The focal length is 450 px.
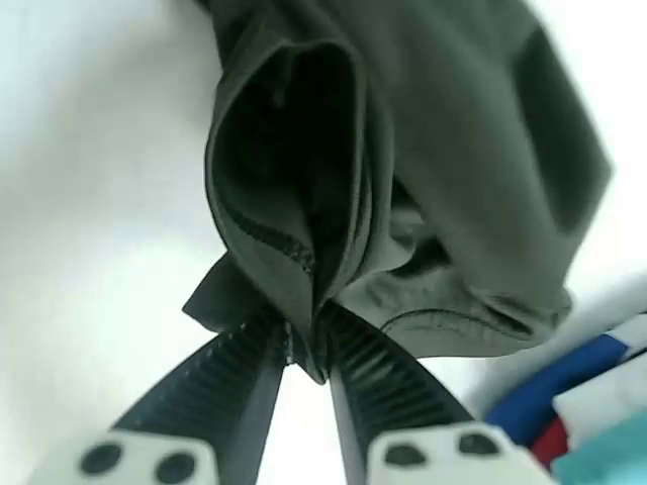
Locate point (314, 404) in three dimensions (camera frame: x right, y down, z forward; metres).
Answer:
(-0.010, 0.081, 0.227)

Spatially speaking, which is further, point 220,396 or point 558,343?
point 558,343

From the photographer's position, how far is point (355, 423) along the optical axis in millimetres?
86

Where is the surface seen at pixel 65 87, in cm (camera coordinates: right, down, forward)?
(-10.8, -6.3, 18.4)

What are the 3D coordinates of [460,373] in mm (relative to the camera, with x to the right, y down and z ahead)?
(65, 67, 236)

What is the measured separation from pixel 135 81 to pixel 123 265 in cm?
7.8

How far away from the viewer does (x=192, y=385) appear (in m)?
0.094

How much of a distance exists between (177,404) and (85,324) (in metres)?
0.141

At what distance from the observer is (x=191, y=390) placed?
0.303 ft

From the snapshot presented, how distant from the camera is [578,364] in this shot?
0.230m

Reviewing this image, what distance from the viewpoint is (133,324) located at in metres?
0.206

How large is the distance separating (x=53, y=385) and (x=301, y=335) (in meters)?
0.148

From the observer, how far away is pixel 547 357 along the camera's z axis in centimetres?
24.2

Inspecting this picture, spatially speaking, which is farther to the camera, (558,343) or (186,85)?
(558,343)

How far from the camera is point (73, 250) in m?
0.197

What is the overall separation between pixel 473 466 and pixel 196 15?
18.7 centimetres

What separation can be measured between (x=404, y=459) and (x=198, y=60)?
17.2 centimetres

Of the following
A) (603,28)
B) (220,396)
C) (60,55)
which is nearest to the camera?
(220,396)

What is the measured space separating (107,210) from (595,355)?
0.241 metres

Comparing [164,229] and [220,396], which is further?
[164,229]

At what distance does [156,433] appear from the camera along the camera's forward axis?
3.14 inches

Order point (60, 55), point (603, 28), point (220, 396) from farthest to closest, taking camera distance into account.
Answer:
point (603, 28) > point (60, 55) > point (220, 396)

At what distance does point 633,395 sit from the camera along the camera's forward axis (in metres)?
0.203
